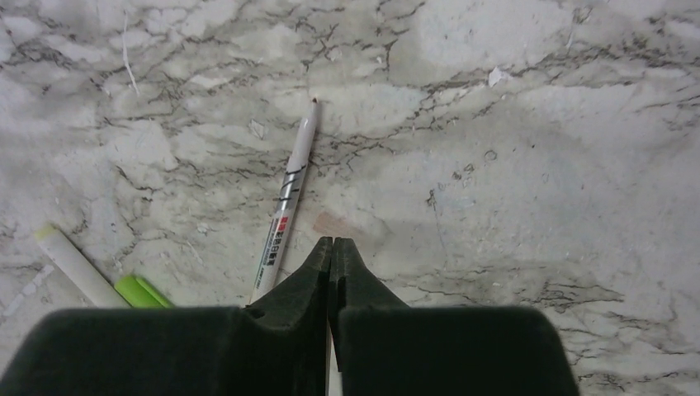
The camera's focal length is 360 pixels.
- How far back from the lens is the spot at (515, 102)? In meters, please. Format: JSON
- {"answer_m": 0.169}
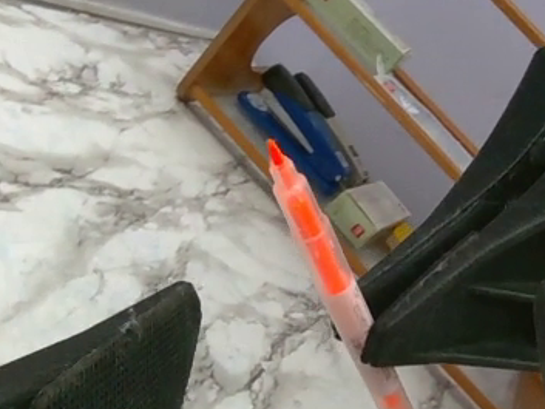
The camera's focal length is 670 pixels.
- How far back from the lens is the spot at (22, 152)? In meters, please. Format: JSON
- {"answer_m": 0.500}
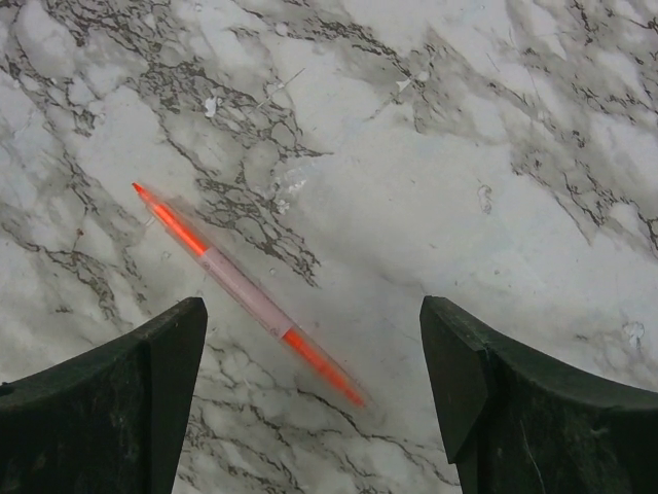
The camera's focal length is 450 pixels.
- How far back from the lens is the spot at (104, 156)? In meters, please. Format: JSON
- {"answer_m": 0.201}
